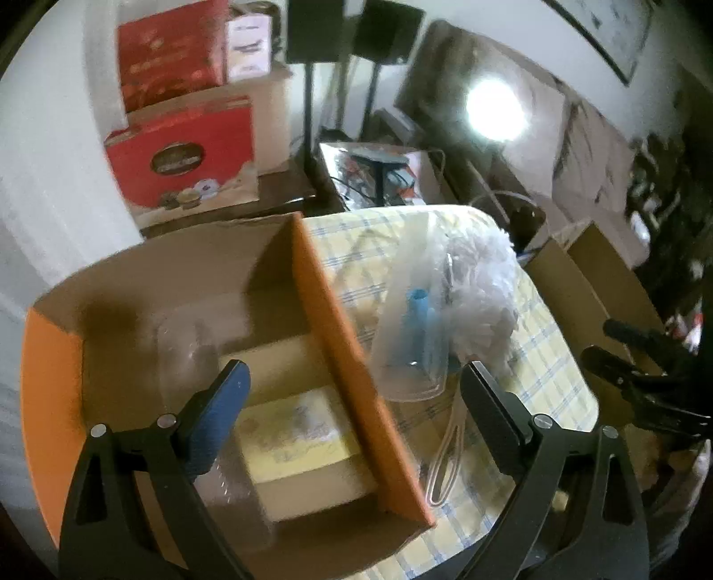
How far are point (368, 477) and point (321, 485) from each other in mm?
30

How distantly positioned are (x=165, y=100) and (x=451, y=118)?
78.5cm

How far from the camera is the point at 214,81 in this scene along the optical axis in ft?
1.249

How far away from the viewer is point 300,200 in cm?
62.4

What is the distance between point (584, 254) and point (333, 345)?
60.7cm

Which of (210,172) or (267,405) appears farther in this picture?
(210,172)

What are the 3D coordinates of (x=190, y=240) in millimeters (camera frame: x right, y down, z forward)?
(-132, -38, 193)

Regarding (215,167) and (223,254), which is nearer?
(223,254)

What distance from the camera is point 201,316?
0.244m

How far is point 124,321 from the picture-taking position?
210mm

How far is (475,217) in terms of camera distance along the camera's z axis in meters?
0.401

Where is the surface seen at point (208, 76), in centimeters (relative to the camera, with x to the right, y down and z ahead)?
(-28.5, -41.4, 36.4)

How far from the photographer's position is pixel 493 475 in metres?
0.199

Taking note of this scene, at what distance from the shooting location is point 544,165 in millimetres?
853

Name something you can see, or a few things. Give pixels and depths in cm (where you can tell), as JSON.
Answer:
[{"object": "yellow-labelled pack", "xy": [299, 437], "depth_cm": 15.1}, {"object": "orange box", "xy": [339, 339], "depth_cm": 17.1}, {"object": "clear plastic container", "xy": [187, 353]}]

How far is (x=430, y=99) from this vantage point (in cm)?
81.5

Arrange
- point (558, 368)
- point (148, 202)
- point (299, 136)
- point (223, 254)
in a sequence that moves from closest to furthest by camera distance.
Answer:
point (223, 254), point (558, 368), point (148, 202), point (299, 136)

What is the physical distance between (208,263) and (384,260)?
19.5 centimetres
